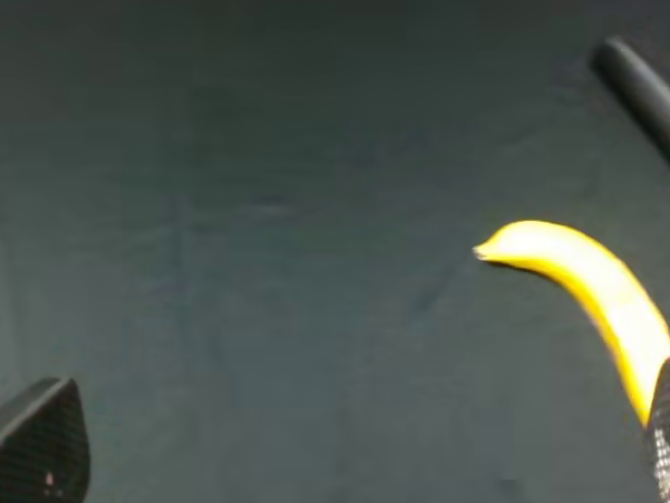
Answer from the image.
Q: When you look at this photo, can you tell me which of the two, point (440, 185) or point (456, 494), is positioned farther away from the camera that took it?
A: point (440, 185)
Q: Is point (667, 286) more than 1000mm from where the picture was taken? (Y/N)
A: N
Q: how far away is the banana near (586, 282) from the camera in this shot
Report lengths in millimetres.
A: 464
